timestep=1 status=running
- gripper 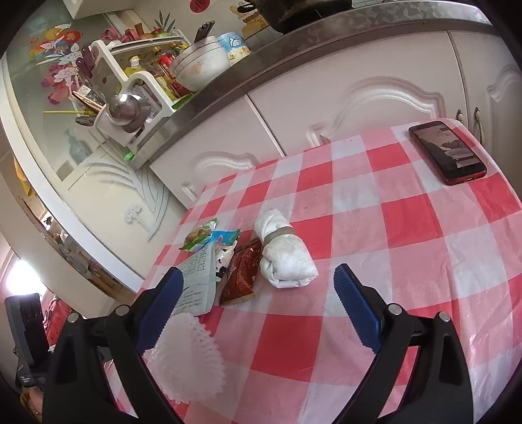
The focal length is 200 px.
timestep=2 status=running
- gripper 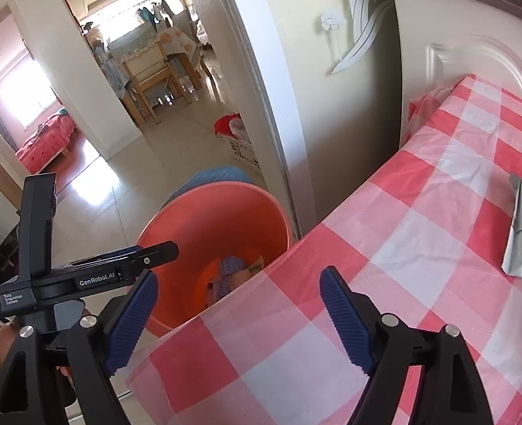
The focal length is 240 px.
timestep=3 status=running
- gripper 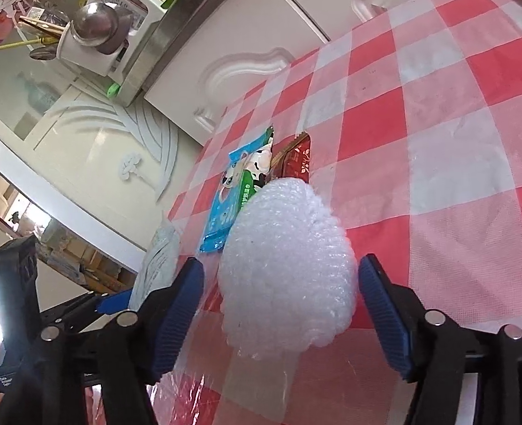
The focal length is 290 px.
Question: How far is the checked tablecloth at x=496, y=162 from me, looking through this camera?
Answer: 102 mm

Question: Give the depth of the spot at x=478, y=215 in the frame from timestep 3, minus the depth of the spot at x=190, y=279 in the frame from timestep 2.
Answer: -319 mm

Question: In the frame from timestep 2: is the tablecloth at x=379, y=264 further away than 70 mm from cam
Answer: yes

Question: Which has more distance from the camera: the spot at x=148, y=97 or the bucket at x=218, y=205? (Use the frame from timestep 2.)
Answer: the spot at x=148, y=97

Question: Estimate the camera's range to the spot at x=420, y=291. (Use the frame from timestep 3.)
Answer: 108 mm

